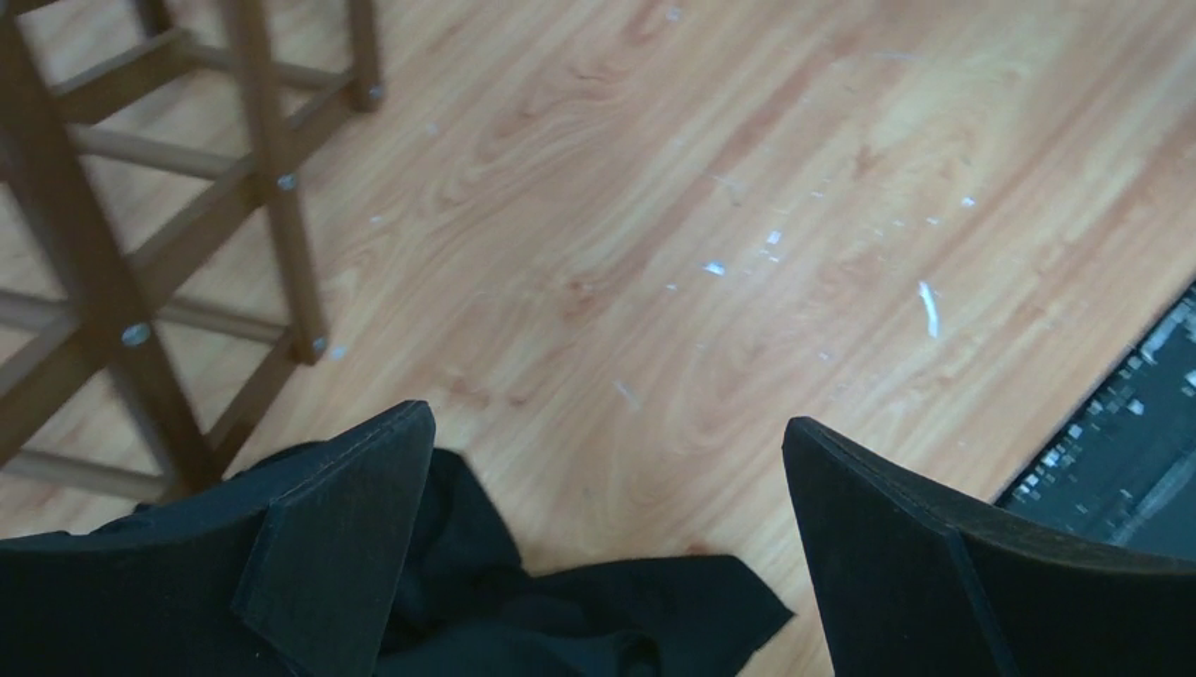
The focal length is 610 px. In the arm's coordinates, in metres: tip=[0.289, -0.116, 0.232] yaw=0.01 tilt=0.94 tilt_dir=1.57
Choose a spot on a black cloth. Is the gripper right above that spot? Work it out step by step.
Black cloth: at (679, 614)
Spot straight below the gripper: (606, 398)
Offset right in the image ≈ 0.045 m
Offset up in the image ≈ -0.127 m
Image right, in the arm's axes = (cos(yaw), sin(yaw)) = (cos(0.01), sin(0.01)) = (1.000, 0.010)
Image up, in the arm's axes = (-sin(yaw), cos(yaw)) = (-0.010, 1.000)
Move = offset right · image right + offset up · image up = 0.045 · (1.000, 0.010) + (-0.127) · (-0.010, 1.000) = (0.046, -0.127) m
New position = tip + move = (0.289, -0.116) + (0.046, -0.127) = (0.335, -0.243) m
Length of the move = √(0.046² + (-0.127)²) = 0.135 m
Lined up (within 0.02 m)? 0.135 ≥ 0.02, so no
